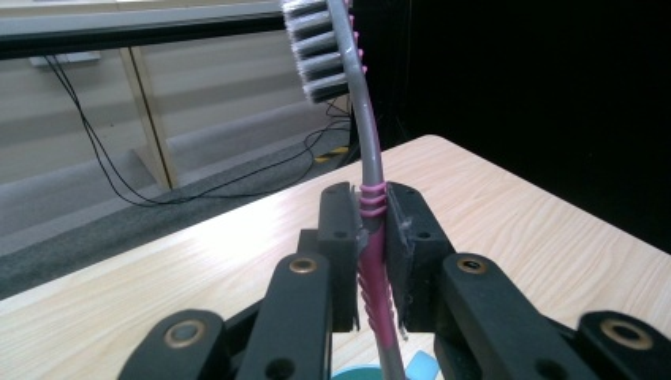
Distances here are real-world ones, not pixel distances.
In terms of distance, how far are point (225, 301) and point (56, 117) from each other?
1154 millimetres

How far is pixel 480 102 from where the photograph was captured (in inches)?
46.79

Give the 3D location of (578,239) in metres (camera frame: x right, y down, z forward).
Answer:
(0.314, 0.064, 0.440)

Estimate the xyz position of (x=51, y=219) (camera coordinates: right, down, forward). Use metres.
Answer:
(-1.116, 0.114, 1.336)

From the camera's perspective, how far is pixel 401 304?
0.08 m

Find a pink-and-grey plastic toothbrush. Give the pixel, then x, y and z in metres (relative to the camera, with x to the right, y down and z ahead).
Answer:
(372, 238), at (0.010, 0.013, 0.095)

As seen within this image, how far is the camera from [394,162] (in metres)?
0.56

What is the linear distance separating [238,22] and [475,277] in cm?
103.7

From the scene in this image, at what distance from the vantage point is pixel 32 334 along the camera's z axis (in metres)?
0.30

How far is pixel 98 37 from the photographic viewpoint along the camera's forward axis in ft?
2.50

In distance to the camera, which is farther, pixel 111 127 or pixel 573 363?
pixel 111 127

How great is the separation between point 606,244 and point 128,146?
57.16 inches

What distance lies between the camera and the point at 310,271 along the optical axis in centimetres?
6.9

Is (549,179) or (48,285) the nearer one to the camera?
(48,285)

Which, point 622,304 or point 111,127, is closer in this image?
point 622,304

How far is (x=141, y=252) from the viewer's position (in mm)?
385

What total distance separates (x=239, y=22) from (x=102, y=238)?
96.0cm

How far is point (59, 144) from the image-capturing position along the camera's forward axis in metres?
1.15
